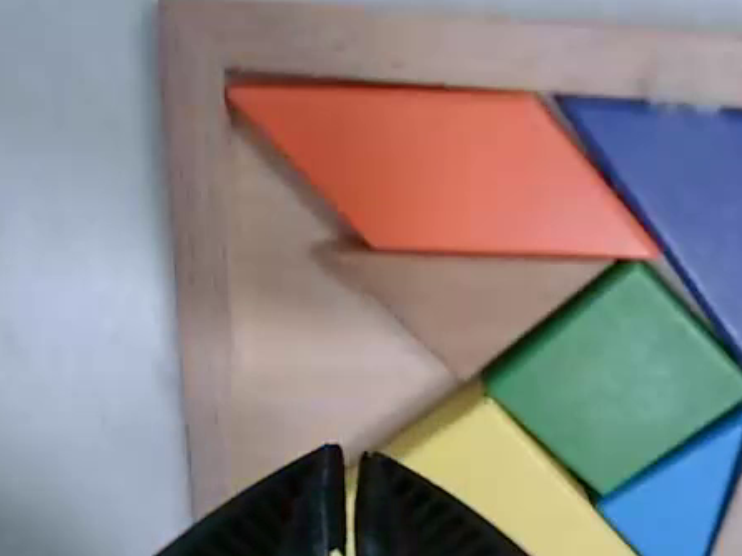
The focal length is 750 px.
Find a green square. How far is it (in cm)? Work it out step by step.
Location: (618, 378)
Edge pixels: (541, 442), (694, 321)
Size in the image = sqrt((694 - 541)**2 + (442 - 321)**2) = 195 px
Physical size ~ 4.2 cm
Depth = focal length * physical size / size in the image = 750 * 4.2 / 195 = 16.2 cm
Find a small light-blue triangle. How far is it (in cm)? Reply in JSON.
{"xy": [666, 511], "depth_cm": 18.0}
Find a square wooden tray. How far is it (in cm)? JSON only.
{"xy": [255, 337], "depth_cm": 17.5}
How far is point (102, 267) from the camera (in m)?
0.17
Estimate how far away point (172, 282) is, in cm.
16.9
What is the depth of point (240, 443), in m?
0.19
